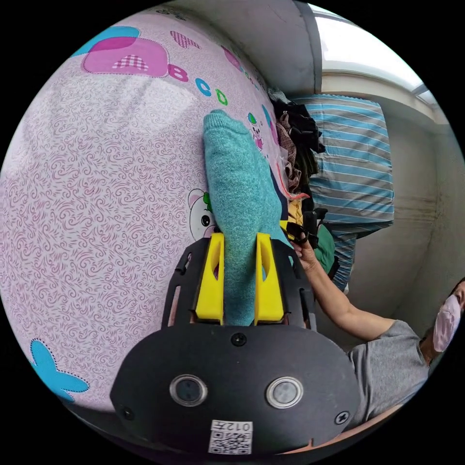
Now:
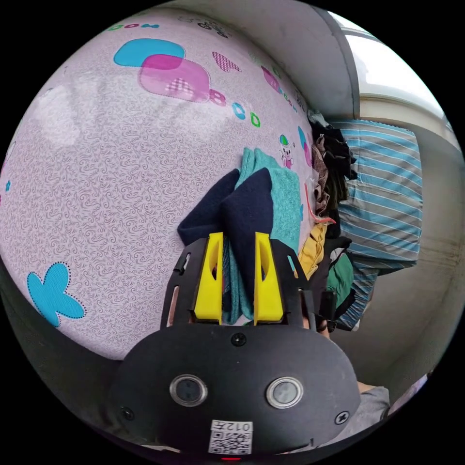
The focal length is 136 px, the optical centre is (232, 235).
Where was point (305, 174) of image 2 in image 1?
[275, 153]
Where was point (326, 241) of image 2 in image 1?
[303, 216]
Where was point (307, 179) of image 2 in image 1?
[277, 158]
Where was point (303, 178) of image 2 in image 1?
[274, 157]
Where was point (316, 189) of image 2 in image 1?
[287, 166]
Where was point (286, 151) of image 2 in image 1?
[256, 130]
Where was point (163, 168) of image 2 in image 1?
[114, 166]
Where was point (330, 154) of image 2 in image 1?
[296, 130]
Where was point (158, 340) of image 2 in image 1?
on the gripper
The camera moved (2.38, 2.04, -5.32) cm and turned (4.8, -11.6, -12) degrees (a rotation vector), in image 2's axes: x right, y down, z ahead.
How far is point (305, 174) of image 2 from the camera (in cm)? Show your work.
Same point in image 1: (275, 153)
Lens distortion: too large to triangulate
Depth: about 61.0 cm
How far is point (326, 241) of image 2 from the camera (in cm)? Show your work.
Same point in image 1: (303, 216)
Lens distortion: too large to triangulate
Depth: about 83.7 cm
